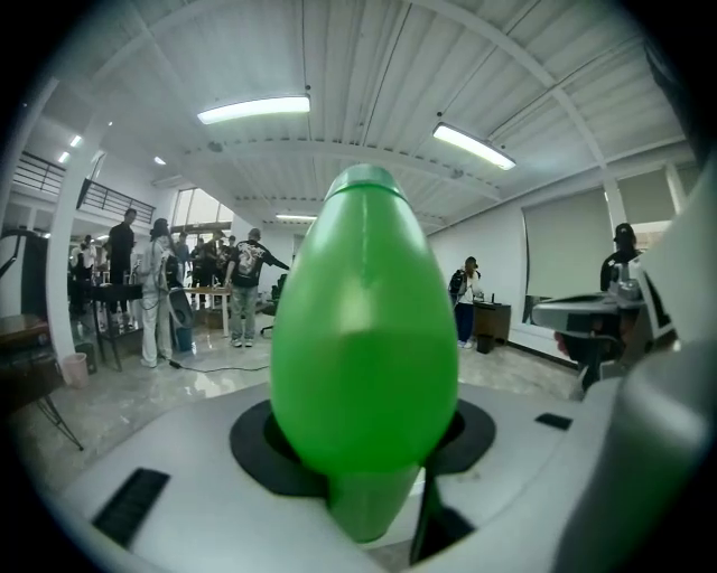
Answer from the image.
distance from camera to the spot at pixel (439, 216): 423 cm
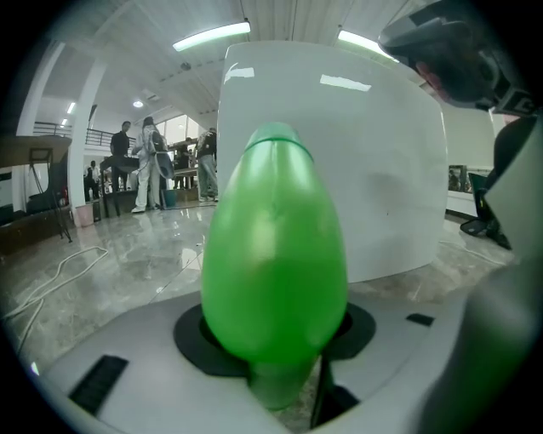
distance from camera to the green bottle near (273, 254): 10 cm
